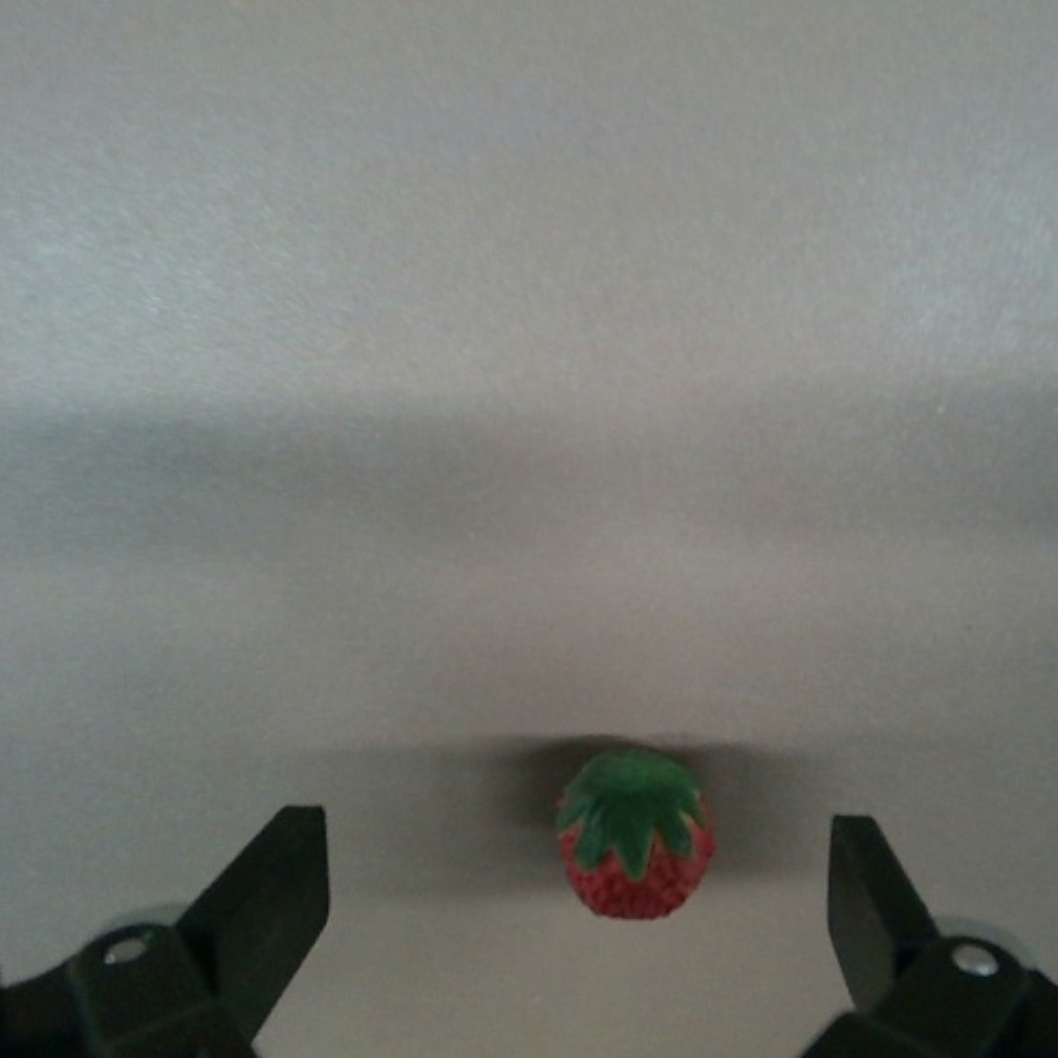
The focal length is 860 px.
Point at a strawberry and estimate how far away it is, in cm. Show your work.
Pixel: (633, 814)
Endpoints: (634, 750), (634, 918)
Size in pixels = 918 - 750 = 168 px
Actual size ≈ 3.1 cm
Depth = focal length × actual size / size in pixels = 860 × 3.1 / 168 = 15.9 cm
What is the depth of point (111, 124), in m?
0.16
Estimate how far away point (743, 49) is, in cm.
15.6
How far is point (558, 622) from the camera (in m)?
0.18
